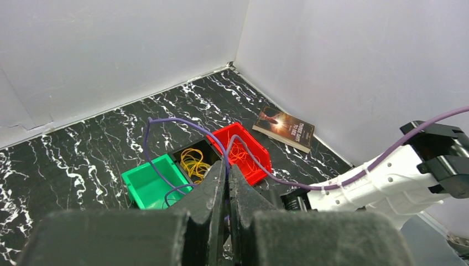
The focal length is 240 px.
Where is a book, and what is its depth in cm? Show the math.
Pixel: (280, 126)
Endpoints: (258, 116), (311, 139)
Size in pixels = √((311 − 258)² + (139 − 116)²) = 58 px
True size ≈ 20.4 cm
Distance from the camera = focal length × true size ÷ size in pixels = 240 × 20.4 ÷ 58 = 84.4 cm
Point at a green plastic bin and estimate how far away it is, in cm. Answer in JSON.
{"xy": [149, 188], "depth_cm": 62.4}
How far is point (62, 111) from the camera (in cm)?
69.8
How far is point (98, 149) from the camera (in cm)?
67.4
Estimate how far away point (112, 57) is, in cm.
70.0
